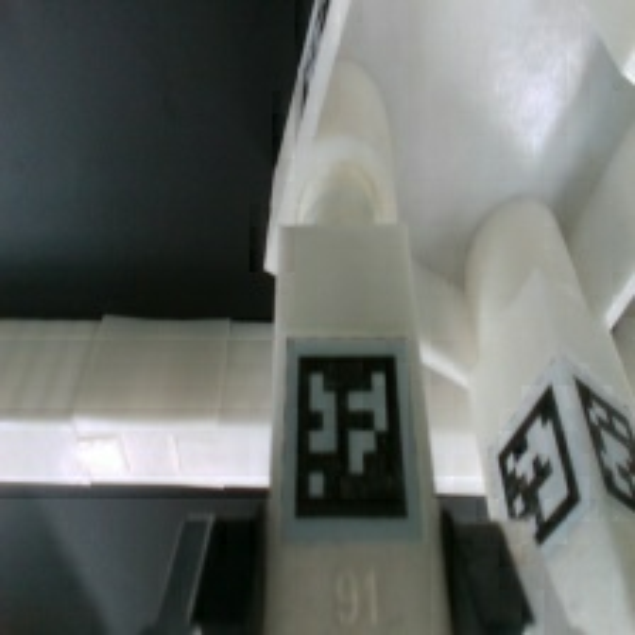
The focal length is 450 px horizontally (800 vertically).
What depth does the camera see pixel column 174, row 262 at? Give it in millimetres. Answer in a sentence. Pixel column 174, row 262 is at a depth of 171mm.
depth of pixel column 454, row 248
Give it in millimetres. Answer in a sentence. Pixel column 454, row 248 sits 162mm from the camera.
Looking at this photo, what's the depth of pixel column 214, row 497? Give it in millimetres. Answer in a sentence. The camera is separated from pixel column 214, row 497 by 214mm.
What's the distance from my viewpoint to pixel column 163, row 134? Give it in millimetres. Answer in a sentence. From the lens, pixel column 163, row 134 is about 150mm away.
